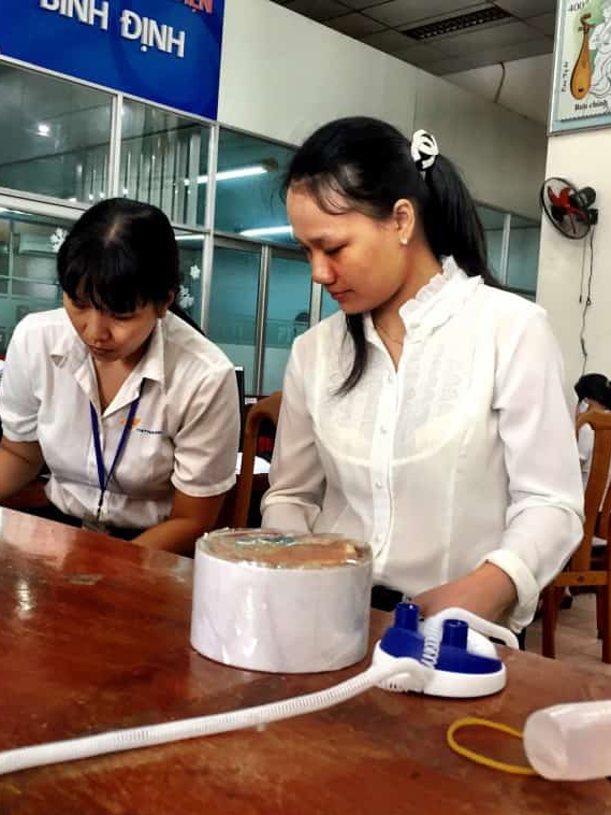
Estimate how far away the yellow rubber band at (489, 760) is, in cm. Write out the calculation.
Edges: (447, 745), (533, 769)
Real size ~ 5.2 cm
Size in the image = sqrt((533 - 447)**2 + (769 - 745)**2) = 89 px
Focal length ~ 890 px
Depth = focal length * real size / size in the image = 890 * 5.2 / 89 = 52.0 cm
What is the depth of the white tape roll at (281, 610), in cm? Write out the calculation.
Edges: (191, 602), (371, 602)
Real size ~ 12.6 cm
Size in the image = 371 - 191 = 180 px
Depth = focal length * real size / size in the image = 890 * 12.6 / 180 = 62.3 cm
